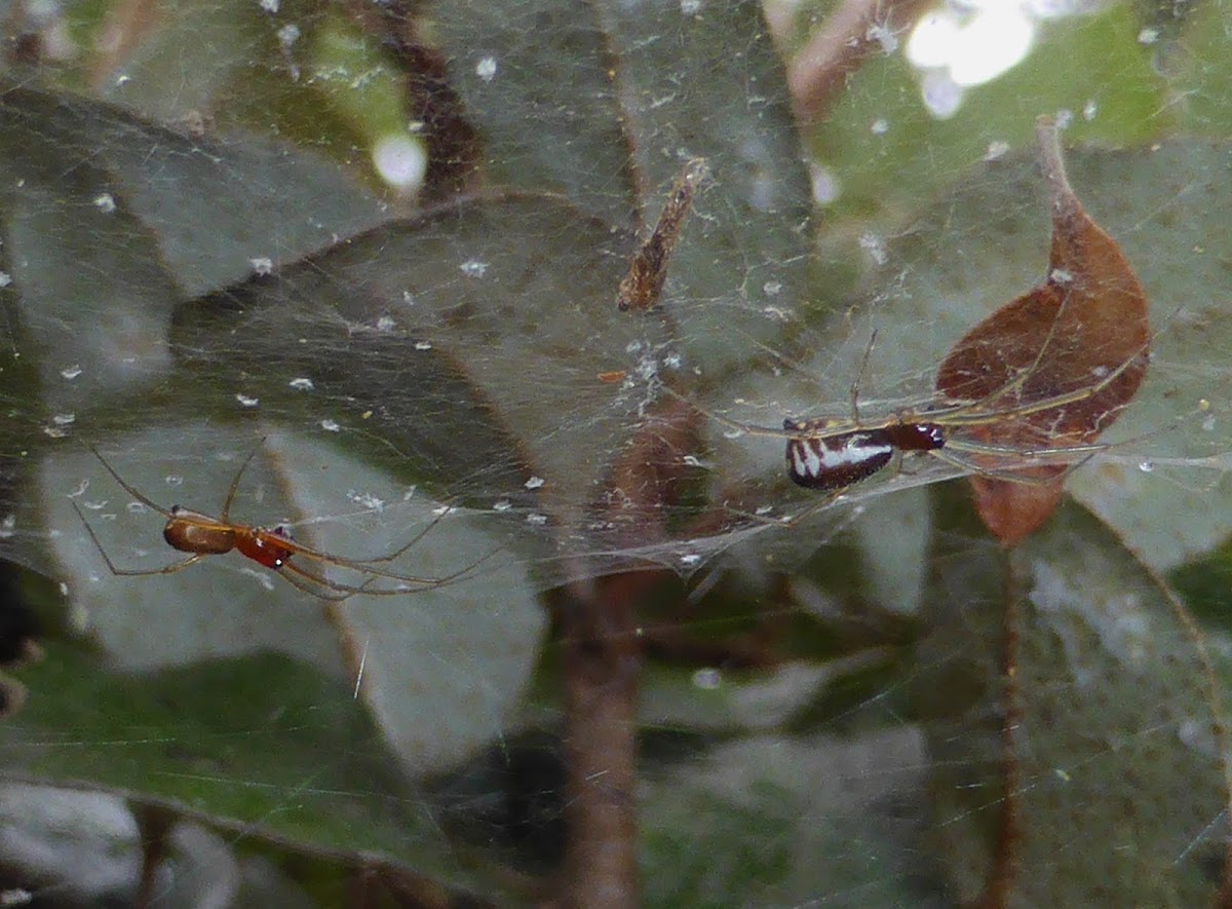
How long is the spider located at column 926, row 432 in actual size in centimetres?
1.7 cm
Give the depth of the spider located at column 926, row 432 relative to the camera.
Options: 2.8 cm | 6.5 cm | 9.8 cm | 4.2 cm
4.2 cm
